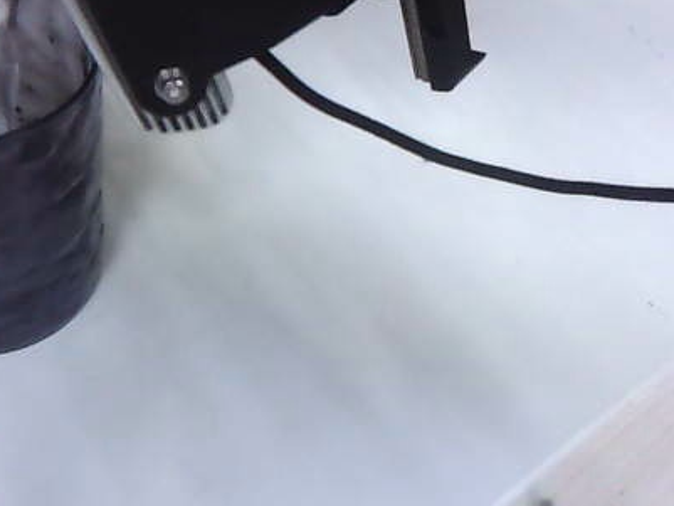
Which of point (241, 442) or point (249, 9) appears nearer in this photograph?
point (249, 9)

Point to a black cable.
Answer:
(570, 185)

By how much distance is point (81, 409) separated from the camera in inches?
9.31

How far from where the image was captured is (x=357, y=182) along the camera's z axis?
317mm

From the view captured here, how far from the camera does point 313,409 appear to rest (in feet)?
0.834

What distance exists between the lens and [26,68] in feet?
0.770

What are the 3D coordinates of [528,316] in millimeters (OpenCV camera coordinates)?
(74, 25, 297)

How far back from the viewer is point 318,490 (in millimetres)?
239

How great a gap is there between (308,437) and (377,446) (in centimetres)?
2.3

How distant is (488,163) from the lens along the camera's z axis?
0.342 meters

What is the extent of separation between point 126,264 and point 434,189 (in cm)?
13.3

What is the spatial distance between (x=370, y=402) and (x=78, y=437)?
0.311 feet

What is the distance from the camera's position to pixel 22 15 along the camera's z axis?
21.9cm

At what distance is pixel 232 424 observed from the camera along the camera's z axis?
0.802 ft

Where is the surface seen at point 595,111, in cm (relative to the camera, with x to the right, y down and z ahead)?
(12.7, -7.0, 38.0)

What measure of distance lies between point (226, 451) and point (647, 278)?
0.191m

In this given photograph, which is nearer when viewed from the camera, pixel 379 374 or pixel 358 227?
pixel 379 374
